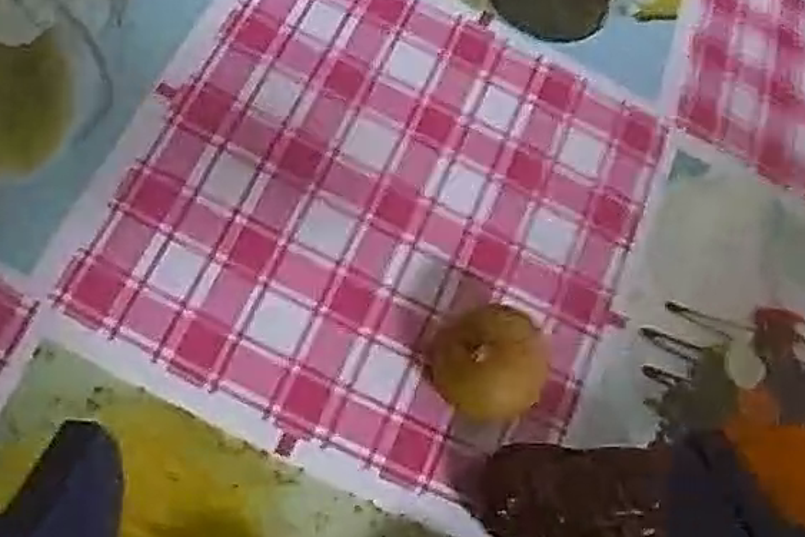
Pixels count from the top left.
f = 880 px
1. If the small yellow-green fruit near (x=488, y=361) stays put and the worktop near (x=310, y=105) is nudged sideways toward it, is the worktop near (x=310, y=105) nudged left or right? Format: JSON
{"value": "right"}
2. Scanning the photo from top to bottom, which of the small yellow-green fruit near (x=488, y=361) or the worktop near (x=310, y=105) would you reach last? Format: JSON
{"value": "the small yellow-green fruit"}
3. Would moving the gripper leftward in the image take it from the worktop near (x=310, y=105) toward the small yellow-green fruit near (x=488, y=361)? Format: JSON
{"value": "no"}
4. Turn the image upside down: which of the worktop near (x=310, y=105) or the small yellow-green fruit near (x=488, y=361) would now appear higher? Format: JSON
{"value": "the small yellow-green fruit"}
